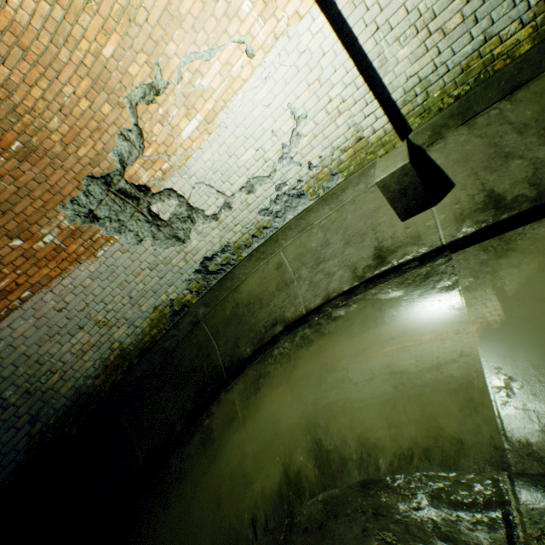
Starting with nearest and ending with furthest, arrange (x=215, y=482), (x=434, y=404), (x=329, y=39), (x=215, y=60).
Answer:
1. (x=434, y=404)
2. (x=215, y=482)
3. (x=329, y=39)
4. (x=215, y=60)

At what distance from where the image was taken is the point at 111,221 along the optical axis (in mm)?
3959

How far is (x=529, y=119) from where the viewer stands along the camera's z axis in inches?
92.8

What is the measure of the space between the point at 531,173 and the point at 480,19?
151 cm

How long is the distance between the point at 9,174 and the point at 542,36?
576 cm

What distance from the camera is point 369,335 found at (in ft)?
7.43

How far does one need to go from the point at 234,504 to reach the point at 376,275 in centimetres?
218

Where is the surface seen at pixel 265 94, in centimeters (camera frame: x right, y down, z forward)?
(-9, -213, 325)

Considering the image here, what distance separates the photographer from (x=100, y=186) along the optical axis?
3.80 m

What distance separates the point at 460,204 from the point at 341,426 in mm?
2125

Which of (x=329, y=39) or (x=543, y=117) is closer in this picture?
(x=543, y=117)

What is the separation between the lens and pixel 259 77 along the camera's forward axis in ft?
10.4

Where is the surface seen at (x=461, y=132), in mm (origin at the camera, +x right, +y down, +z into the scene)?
(1910, -1419, 2760)

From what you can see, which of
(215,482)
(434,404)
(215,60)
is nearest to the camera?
(434,404)

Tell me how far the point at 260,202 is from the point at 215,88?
4.81 feet

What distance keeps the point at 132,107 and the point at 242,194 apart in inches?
67.6

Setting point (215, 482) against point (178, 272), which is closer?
point (215, 482)

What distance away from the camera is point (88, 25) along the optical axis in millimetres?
2896

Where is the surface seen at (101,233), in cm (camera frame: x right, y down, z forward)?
(-248, -56, 396)

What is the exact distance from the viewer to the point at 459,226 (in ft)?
7.41

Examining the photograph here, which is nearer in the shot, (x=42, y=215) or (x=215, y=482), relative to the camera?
(x=215, y=482)

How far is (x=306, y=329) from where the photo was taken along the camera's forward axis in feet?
9.77

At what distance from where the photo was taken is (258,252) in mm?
4234
